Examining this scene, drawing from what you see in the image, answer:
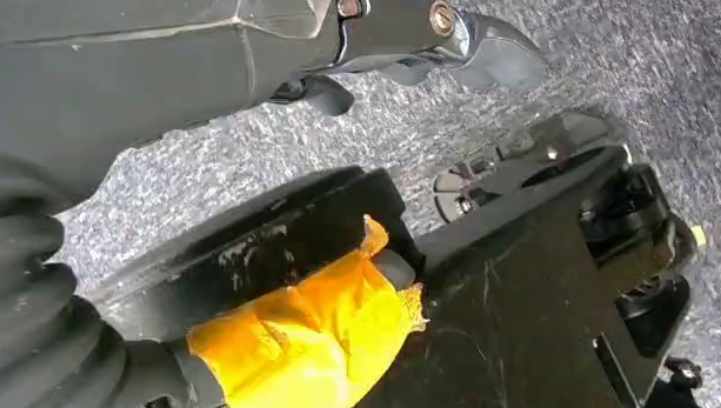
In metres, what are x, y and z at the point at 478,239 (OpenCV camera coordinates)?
(0.038, 0.011, 0.157)

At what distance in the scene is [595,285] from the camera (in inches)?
6.87

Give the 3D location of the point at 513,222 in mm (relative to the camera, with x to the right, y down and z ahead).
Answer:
(51, 6, 162)

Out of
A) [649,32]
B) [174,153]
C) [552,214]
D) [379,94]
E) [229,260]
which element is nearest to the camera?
[229,260]

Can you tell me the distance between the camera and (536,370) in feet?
0.487

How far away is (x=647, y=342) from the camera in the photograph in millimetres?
189

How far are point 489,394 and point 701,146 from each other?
1.592ft

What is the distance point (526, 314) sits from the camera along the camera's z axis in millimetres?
152

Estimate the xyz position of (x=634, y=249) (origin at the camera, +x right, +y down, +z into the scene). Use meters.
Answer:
(0.105, 0.018, 0.183)

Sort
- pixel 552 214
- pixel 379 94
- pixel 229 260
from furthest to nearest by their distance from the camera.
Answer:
1. pixel 379 94
2. pixel 552 214
3. pixel 229 260

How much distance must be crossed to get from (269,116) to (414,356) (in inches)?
24.84

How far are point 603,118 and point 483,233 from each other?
43.7cm

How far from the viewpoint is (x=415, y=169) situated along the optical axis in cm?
64.3

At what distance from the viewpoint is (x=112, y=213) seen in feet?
3.033

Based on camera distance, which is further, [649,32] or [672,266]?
[649,32]

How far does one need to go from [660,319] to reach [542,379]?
3.40 inches

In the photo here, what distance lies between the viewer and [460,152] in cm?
60.8

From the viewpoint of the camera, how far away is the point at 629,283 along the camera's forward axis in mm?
181

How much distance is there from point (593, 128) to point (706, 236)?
6.72 inches

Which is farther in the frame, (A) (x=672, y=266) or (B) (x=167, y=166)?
(B) (x=167, y=166)

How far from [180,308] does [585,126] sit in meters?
0.505

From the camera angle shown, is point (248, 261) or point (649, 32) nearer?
point (248, 261)

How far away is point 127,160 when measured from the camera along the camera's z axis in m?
0.872
